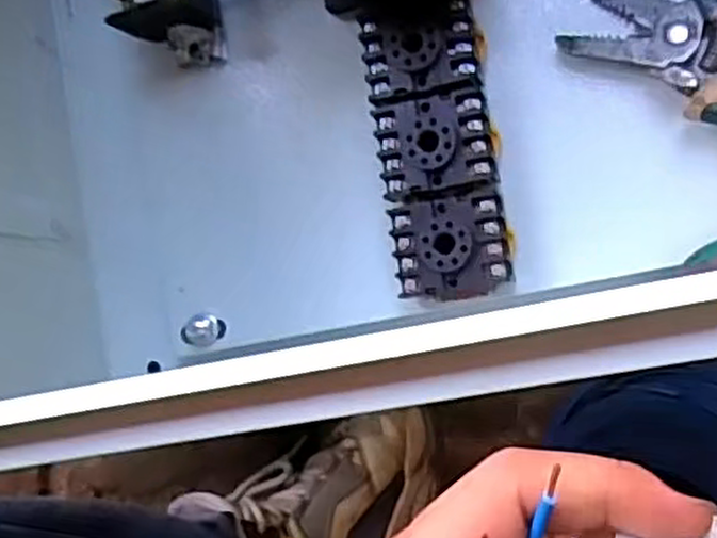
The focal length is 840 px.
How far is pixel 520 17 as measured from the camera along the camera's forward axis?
1.248 ft

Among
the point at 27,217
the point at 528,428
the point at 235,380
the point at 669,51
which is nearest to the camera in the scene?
the point at 235,380

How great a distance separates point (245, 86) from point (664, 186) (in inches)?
8.15

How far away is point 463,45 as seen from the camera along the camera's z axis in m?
0.371

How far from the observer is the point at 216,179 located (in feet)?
1.406

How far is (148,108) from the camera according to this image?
0.431 meters

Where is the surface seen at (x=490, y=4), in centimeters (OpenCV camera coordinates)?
(6.1, -12.1, 38.4)

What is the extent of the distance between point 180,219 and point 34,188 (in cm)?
6.9

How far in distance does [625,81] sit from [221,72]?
0.195 m

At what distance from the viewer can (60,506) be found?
0.458 metres

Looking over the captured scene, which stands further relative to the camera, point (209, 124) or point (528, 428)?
point (528, 428)

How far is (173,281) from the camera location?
429 millimetres

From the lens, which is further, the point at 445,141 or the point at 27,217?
the point at 27,217

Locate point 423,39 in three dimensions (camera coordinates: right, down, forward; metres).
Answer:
(0.029, -0.099, 0.368)

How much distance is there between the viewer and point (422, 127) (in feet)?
1.210

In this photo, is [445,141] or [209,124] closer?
[445,141]

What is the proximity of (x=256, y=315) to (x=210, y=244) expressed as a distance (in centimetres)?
4.3

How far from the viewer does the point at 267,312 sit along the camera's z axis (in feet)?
1.372

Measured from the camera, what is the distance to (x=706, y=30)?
0.343 metres

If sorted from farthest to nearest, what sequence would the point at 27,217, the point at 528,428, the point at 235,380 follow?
1. the point at 528,428
2. the point at 27,217
3. the point at 235,380

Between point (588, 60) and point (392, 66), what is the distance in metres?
0.087

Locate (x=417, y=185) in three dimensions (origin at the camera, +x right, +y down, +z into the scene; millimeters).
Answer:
(26, -37, 371)

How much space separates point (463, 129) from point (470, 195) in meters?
0.029
